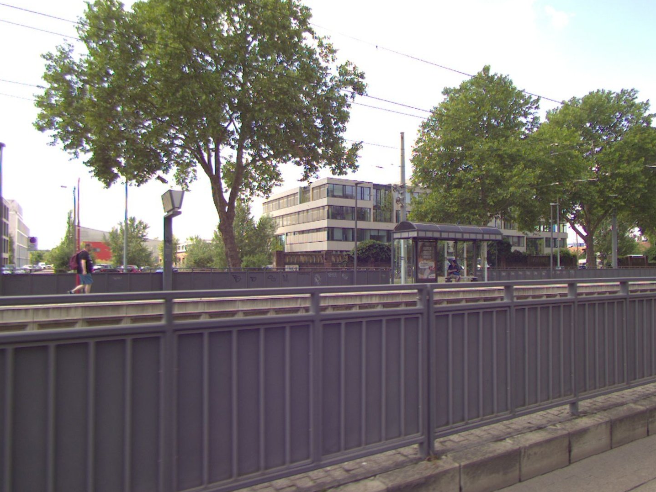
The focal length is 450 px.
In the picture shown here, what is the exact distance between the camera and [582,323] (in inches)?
132

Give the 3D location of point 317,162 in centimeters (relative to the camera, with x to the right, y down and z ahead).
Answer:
(-71, -543, 3074)

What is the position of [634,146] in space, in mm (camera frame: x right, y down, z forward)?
(26801, -8335, 39168)

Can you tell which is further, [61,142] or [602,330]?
[61,142]

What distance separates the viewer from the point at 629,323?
3667 mm

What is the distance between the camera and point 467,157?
3318 cm

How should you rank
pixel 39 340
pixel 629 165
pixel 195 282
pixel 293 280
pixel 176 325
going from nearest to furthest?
pixel 39 340
pixel 176 325
pixel 195 282
pixel 293 280
pixel 629 165

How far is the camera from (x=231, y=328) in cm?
1198

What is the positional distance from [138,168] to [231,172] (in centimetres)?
1033

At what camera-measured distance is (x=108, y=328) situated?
11.4 metres

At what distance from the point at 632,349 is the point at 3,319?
12.0m

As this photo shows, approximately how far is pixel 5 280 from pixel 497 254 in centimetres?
4844

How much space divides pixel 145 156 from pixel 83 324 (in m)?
12.6

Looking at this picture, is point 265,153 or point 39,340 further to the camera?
point 265,153

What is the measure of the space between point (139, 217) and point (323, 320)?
70.3 m

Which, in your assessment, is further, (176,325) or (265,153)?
(265,153)

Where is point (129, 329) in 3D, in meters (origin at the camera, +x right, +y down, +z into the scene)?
(-5.09, 2.05, 11.56)

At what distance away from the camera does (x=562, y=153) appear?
1326 inches

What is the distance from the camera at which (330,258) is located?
134ft

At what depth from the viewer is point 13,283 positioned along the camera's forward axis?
1398 centimetres

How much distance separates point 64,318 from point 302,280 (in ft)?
31.6

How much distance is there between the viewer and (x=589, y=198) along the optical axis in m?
42.2

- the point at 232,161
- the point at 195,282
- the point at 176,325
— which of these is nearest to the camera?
the point at 176,325
